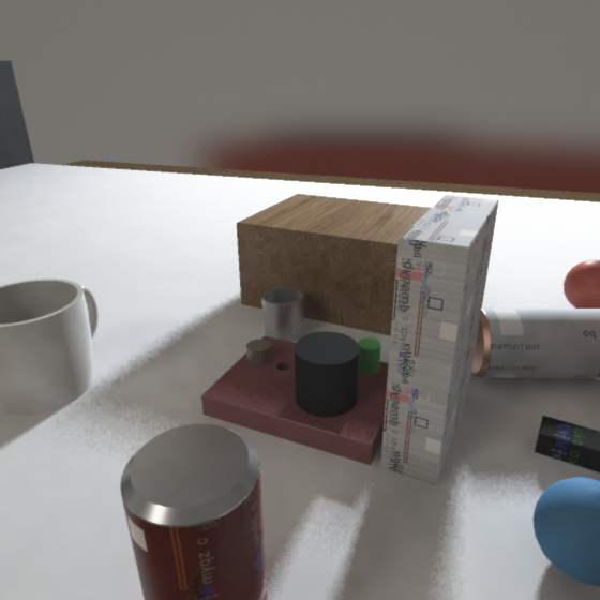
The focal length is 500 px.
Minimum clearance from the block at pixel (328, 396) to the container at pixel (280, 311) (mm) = 23
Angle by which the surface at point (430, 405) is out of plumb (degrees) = 0
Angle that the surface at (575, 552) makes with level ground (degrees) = 76
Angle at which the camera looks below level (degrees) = 25
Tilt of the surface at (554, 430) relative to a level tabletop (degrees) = 0
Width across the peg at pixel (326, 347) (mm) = 52
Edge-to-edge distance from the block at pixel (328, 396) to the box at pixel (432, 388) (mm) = 7
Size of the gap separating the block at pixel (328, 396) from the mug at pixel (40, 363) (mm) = 116
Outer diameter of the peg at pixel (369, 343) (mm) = 21
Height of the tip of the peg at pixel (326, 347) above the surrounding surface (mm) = 49
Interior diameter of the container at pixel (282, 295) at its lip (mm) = 39
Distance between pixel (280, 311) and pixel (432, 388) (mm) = 230
